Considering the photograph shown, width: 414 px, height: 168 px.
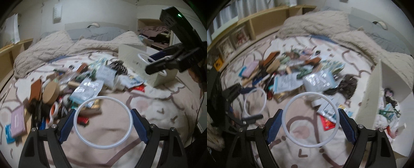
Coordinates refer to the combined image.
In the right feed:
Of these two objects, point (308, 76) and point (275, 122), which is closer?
point (275, 122)

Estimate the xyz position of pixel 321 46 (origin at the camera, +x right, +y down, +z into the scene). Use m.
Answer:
(0.064, -0.250, 0.422)

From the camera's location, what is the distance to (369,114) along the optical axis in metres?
0.13

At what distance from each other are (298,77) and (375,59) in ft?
1.31

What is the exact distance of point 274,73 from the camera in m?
0.28

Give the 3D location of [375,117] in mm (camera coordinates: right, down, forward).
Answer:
(116, 52, 103)

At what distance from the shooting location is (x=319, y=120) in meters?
0.20

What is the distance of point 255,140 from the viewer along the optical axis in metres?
0.05

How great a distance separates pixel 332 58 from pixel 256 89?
0.34 meters

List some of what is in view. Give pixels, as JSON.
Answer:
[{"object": "cream container box", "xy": [371, 93]}]

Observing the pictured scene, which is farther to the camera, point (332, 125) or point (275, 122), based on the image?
point (332, 125)

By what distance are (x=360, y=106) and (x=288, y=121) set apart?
226mm

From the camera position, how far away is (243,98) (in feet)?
0.78

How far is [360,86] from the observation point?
0.877 feet

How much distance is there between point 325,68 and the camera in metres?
0.28

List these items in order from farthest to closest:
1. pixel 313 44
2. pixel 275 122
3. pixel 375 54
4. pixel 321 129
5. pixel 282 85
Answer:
pixel 313 44 > pixel 375 54 > pixel 282 85 > pixel 321 129 > pixel 275 122

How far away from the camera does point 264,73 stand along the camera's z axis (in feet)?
0.93

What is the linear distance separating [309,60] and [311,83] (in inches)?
4.33
